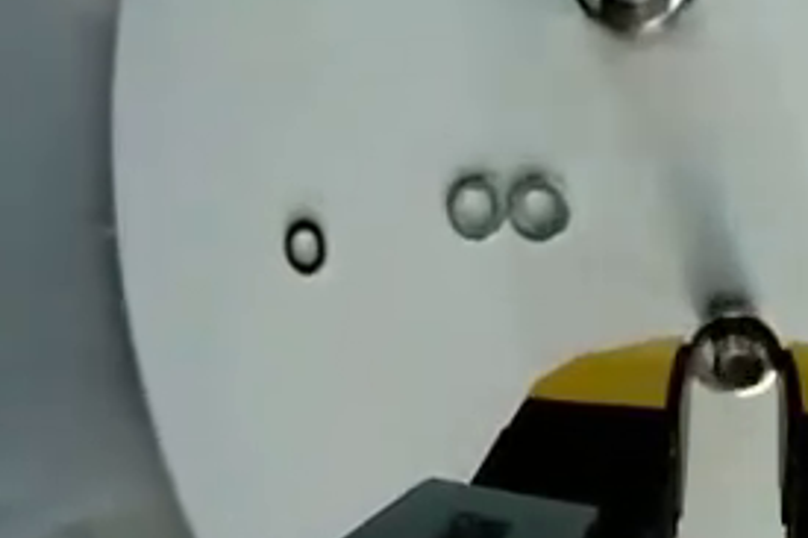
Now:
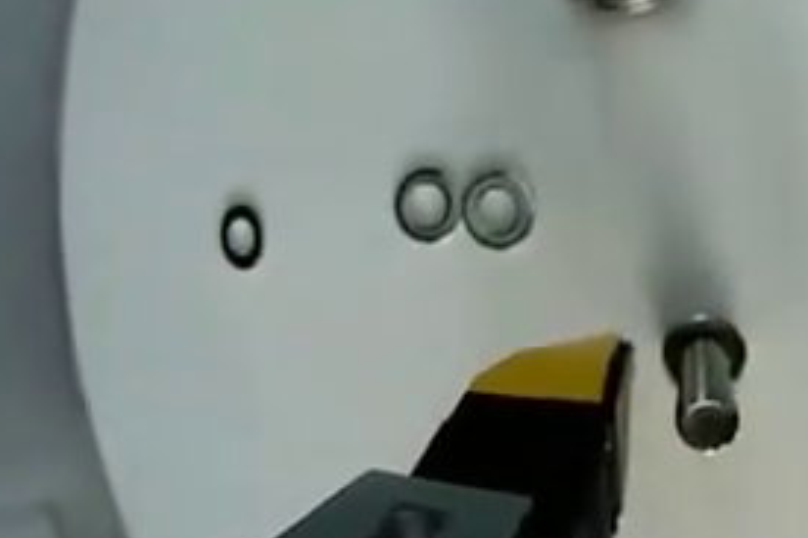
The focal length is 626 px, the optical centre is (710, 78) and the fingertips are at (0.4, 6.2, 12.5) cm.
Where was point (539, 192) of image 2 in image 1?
[573, 191]
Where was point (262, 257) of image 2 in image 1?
[325, 264]
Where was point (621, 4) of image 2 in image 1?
[634, 29]
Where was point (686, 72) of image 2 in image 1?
[696, 84]
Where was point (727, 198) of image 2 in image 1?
[739, 193]
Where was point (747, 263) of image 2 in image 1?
[761, 250]
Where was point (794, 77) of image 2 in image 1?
[789, 84]
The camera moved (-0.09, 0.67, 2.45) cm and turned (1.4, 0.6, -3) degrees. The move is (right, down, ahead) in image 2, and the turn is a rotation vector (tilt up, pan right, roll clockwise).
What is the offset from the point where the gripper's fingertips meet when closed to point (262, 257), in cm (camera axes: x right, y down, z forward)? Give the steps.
Match in image 1: (325, 264)
Lens distortion: too large to triangulate
Estimated depth ≈ 13.8 cm
Right of the camera ≈ -12.6 cm
Down from the camera ≈ 5.0 cm
Offset = (right, down, depth) − fingertips = (-12.6, 5.0, 13.8) − (0.4, 6.2, 12.5) = (-13.0, -1.2, 1.3) cm
Is that point where the fingertips would close? no
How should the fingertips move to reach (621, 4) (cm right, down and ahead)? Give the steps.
Match in image 1: (634, 29)
Lens distortion: small
Corrected for the turn = (634, 29) rotated by (-1.4, -0.6, 3) degrees = (630, 40)
Shift in y = 40 − 4 = 36 px
Pixels from centre = 40 − 78 = -38 px
Depth = (focal length × move down − pixels from centre × move ahead) ÷ shift = (626 × 0.67 − (-38) × 2.45) ÷ 36 = (419.42 − (-93.1)) ÷ 36 = 512.52 ÷ 36 = 14.2 cm
Right of the camera = (x − centre x) × depth ÷ focal length = (621 − 710) × 14.2 ÷ 626 = -2.0 cm
Down from the camera = (y − centre y) × depth ÷ focal length = (4 − 78) × 14.2 ÷ 626 = -1.7 cm
Offset = (right, down, depth) − fingertips = (-2.0, -1.7, 14.2) − (0.4, 6.2, 12.5) = (-2.4, -7.9, 1.7) cm
Is that point where the fingertips would close? no
